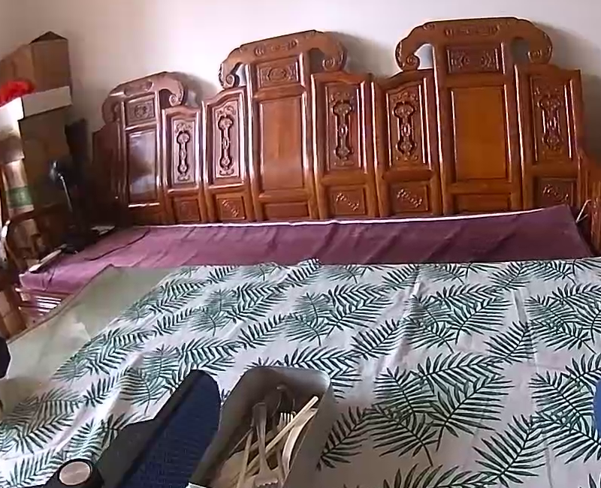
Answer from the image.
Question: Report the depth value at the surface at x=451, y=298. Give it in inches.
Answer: It's 29.8 in away.

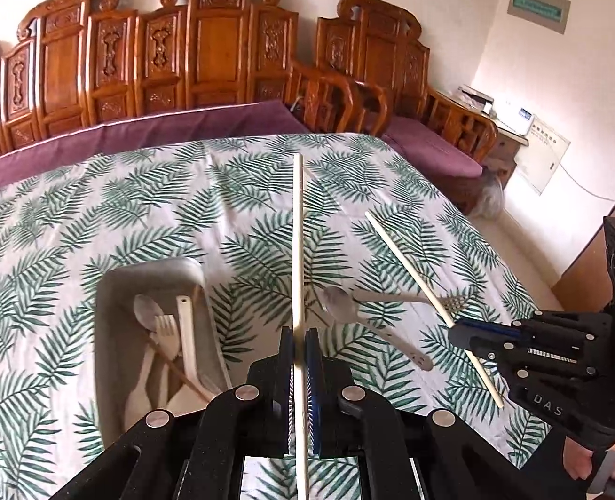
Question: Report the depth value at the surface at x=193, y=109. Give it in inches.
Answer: It's 41.1 in away.

